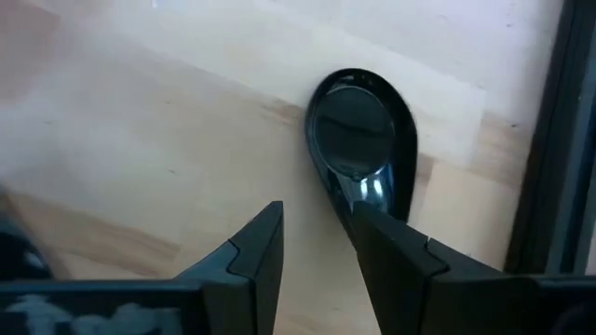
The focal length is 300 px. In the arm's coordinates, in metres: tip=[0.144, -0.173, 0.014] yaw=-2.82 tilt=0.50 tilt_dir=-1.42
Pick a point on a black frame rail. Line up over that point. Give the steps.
Black frame rail: at (558, 140)
Going straight down, the gripper lands at: (314, 215)
Gap right in the picture ≈ 0.118 m
Gap up in the picture ≈ 0.034 m
Picture right, in the arm's axes = (cos(yaw), sin(yaw)) = (cos(-2.82), sin(-2.82)) = (-0.949, -0.316)
Picture up, in the arm's axes = (-sin(yaw), cos(yaw)) = (0.316, -0.949)
Move = gap right · picture right + gap up · picture up = 0.118 · (-0.949, -0.316) + 0.034 · (0.316, -0.949) = (-0.101, -0.070) m
New position = tip + move = (0.144, -0.173) + (-0.101, -0.070) = (0.043, -0.243) m
Distance to move = √((-0.101)² + (-0.070)²) = 0.123 m
Already lined up (within 0.02 m)? 0.123 ≥ 0.02, so no
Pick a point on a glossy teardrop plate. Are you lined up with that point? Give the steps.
Glossy teardrop plate: at (358, 150)
Going straight down, the gripper lands at: (314, 215)
Gap right in the picture ≈ 0.020 m
Gap up in the picture ≈ 0.028 m
Picture right, in the arm's axes = (cos(yaw), sin(yaw)) = (cos(-2.82), sin(-2.82)) = (-0.949, -0.316)
Picture up, in the arm's axes = (-sin(yaw), cos(yaw)) = (0.316, -0.949)
Move = gap right · picture right + gap up · picture up = 0.020 · (-0.949, -0.316) + 0.028 · (0.316, -0.949) = (-0.010, -0.033) m
New position = tip + move = (0.144, -0.173) + (-0.010, -0.033) = (0.134, -0.206) m
Distance to move = √((-0.010)² + (-0.033)²) = 0.034 m
Lined up (within 0.02 m)? 0.034 ≥ 0.02, so no
